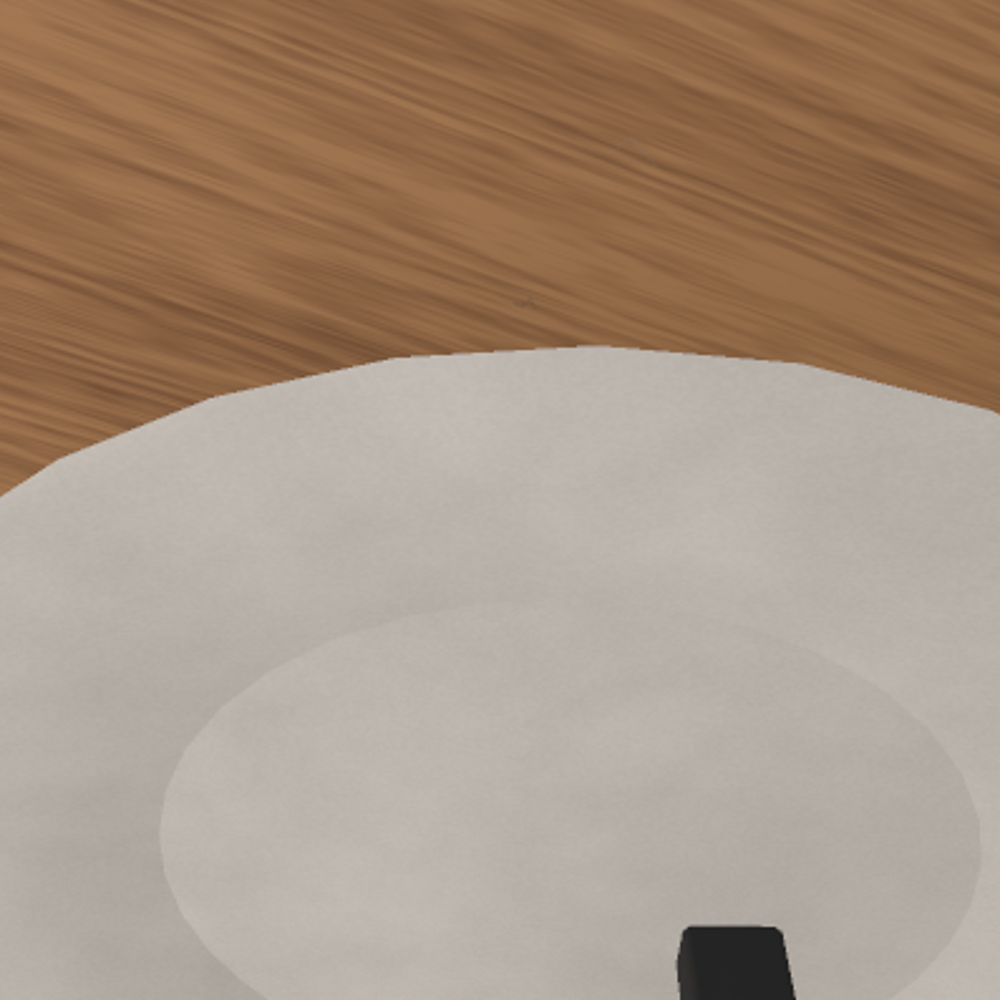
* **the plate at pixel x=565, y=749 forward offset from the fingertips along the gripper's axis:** 6.5 centimetres
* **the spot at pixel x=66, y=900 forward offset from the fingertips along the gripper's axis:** 6.3 centimetres
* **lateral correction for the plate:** right
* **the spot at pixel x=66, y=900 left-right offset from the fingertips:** 6.0 centimetres left
